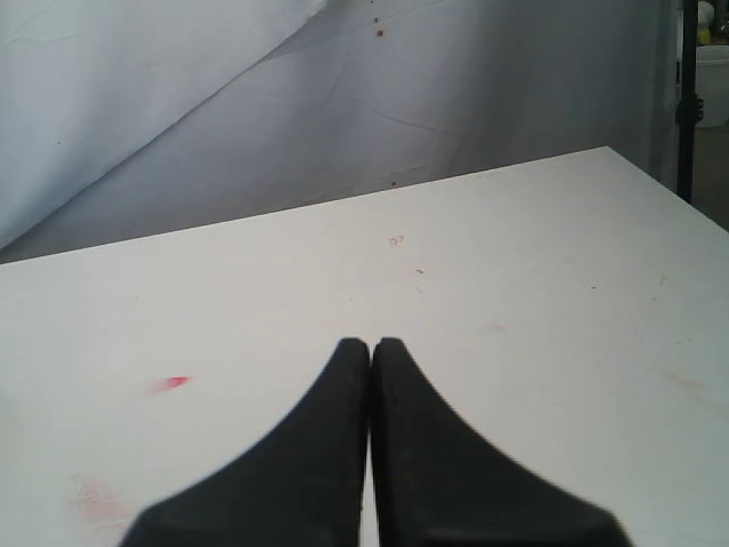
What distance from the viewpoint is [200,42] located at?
0.83 meters

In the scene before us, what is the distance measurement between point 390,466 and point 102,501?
0.36 metres

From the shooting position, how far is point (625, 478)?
0.32m

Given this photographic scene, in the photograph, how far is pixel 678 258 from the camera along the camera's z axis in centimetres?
47.6

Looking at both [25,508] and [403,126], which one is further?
[403,126]

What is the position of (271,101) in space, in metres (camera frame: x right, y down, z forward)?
(-0.146, -0.272, 0.880)

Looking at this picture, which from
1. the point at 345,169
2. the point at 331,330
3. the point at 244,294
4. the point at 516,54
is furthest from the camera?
the point at 345,169

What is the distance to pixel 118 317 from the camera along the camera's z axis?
553mm

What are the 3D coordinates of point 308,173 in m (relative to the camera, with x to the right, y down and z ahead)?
(-0.095, -0.169, 0.946)

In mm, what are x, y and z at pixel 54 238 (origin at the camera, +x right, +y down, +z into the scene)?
(-531, -60, 971)

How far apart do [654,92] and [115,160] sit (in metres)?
0.88

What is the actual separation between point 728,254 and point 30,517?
0.55 m

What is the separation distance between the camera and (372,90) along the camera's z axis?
0.88 meters

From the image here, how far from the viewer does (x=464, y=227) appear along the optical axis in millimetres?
585

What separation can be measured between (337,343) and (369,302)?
57mm

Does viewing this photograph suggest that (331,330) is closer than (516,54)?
Yes

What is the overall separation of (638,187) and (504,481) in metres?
0.60

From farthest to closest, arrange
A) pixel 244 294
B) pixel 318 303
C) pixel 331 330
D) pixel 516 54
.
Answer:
pixel 516 54 > pixel 244 294 > pixel 318 303 > pixel 331 330

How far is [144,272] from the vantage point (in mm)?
623

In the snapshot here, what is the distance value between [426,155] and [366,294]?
492 mm

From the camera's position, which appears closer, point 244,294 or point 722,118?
point 244,294

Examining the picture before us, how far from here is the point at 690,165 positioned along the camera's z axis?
3.182ft

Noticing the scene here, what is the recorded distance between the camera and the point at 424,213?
0.63 m
